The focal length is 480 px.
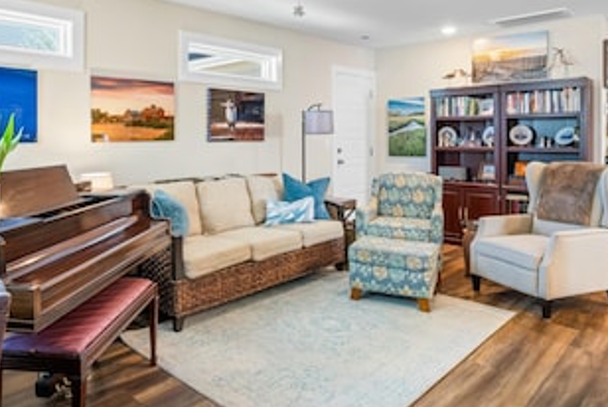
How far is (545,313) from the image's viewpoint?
3.73 metres

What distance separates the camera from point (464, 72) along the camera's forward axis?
599cm

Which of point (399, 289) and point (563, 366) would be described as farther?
point (399, 289)

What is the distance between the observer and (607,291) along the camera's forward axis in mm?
4023

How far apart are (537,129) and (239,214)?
3655 mm

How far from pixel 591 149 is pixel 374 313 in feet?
10.7

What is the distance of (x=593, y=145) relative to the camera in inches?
209

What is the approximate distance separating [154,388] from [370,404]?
1.06 meters

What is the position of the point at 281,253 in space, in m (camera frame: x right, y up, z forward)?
(-0.22, -0.37, 3.91)

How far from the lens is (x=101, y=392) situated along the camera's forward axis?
2420mm

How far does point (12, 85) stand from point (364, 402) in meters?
3.03

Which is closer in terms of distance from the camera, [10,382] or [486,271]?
[10,382]

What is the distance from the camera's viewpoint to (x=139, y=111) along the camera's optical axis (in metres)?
3.99

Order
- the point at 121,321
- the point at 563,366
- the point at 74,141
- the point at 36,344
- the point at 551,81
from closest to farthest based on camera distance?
the point at 36,344 → the point at 121,321 → the point at 563,366 → the point at 74,141 → the point at 551,81

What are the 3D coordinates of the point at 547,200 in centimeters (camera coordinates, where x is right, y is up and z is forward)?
(198, 7, 432)

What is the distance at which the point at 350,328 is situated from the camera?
3.31 meters

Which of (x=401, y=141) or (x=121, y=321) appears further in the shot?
(x=401, y=141)

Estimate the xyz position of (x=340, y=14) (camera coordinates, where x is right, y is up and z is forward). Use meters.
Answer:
(0.34, 1.96, 4.75)

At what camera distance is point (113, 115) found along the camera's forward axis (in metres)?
3.81

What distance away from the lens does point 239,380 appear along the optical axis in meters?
2.61

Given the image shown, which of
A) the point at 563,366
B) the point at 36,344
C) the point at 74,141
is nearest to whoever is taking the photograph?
the point at 36,344

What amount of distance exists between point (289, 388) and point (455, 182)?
4126 mm

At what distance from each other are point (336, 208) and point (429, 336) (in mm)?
1703
